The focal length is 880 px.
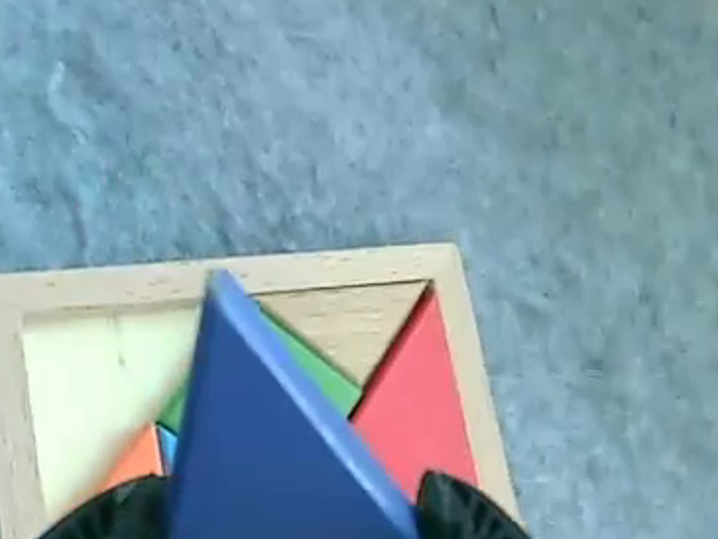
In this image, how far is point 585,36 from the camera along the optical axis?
28.7 cm

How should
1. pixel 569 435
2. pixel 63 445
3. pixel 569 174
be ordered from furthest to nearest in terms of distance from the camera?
1. pixel 569 174
2. pixel 569 435
3. pixel 63 445

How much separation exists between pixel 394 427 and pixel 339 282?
3.7 centimetres

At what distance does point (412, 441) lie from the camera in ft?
0.687

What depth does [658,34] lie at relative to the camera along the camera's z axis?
0.986 ft

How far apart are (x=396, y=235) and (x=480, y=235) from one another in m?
0.026

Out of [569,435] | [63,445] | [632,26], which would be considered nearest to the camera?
[63,445]

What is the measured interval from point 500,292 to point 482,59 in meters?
0.071

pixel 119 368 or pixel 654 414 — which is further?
pixel 654 414

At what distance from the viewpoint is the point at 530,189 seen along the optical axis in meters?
0.260

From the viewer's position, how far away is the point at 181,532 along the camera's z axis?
0.358ft

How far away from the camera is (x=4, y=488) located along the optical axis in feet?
0.564

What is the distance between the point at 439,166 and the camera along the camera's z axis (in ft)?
0.820

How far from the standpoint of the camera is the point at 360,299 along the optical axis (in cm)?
21.6

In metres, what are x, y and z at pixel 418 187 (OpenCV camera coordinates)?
(0.016, -0.022, 0.245)

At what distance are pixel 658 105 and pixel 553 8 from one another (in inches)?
1.75

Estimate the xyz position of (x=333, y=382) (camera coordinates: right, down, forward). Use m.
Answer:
(-0.006, 0.026, 0.206)

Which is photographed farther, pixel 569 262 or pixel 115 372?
pixel 569 262

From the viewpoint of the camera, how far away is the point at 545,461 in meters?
0.235

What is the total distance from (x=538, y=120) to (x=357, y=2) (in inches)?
2.48

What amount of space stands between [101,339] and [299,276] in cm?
4.9

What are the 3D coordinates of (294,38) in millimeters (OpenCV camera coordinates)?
(-18, -62, 243)

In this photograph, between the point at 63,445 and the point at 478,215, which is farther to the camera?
the point at 478,215
